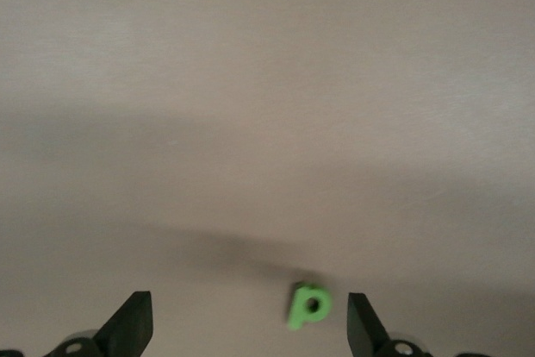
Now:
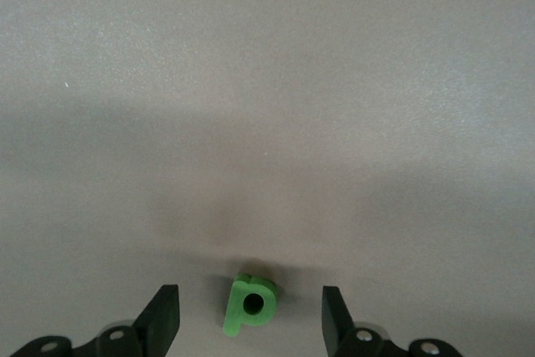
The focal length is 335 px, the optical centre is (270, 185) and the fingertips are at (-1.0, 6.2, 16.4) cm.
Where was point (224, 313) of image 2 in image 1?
[287, 313]
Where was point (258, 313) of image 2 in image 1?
[316, 312]
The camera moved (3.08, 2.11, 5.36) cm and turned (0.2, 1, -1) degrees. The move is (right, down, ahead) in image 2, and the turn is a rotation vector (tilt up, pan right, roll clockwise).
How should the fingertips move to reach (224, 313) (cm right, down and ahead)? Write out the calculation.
In image 1: (287, 313)
Lens distortion: small
With the camera's turn undone = (287, 313) rotated by (-0.2, -1, 1) degrees = (279, 314)
Disparity in x = 279 - 224 = 55 px
Pixels from centre = 279 - 270 = 9 px
Depth = (focal length * move right - pixels from centre * move ahead) / disparity = (335 * 3.08 - 9 * 5.36) / 55 = (1031.8 - 48.24) / 55 = 983.56 / 55 = 17.9 cm
Right of the camera = (x - centre x) * depth / focal length = (224 - 270) * 17.9 / 335 = -2.5 cm
Down from the camera = (y - centre y) * depth / focal length = (313 - 185) * 17.9 / 335 = 6.8 cm
From the fingertips = (right, down, depth) - fingertips = (-2.5, 6.8, 17.9) - (-1.0, 6.2, 16.4) = (-1.5, 0.6, 1.5) cm
Between the fingers? maybe
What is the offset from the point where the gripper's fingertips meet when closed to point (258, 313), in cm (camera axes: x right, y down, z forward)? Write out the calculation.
In image 1: (316, 312)
Lens distortion: small
With the camera's turn undone = (316, 312) rotated by (-0.2, -1, 1) degrees = (308, 314)
Disparity in x = 308 - 258 = 50 px
Pixels from centre = 308 - 270 = 38 px
Depth = (focal length * move right - pixels from centre * move ahead) / disparity = (335 * 3.08 - 38 * 5.36) / 50 = (1031.8 - 203.68) / 50 = 828.12 / 50 = 16.6 cm
Right of the camera = (x - centre x) * depth / focal length = (258 - 270) * 16.6 / 335 = -0.6 cm
Down from the camera = (y - centre y) * depth / focal length = (313 - 185) * 16.6 / 335 = 6.3 cm
From the fingertips = (right, down, depth) - fingertips = (-0.6, 6.3, 16.6) - (-1.0, 6.2, 16.4) = (0.4, 0.1, 0.2) cm
Between the fingers? yes
